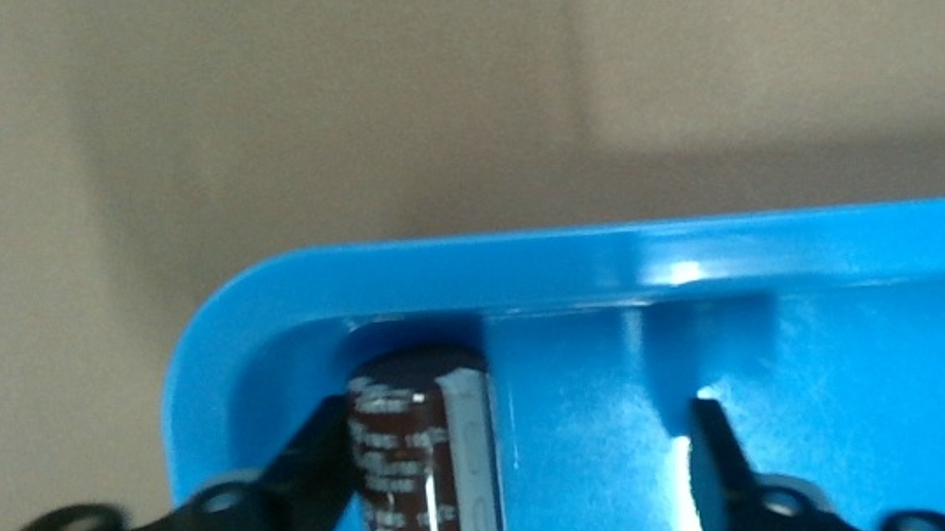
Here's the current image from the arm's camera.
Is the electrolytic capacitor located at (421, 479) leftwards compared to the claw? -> yes
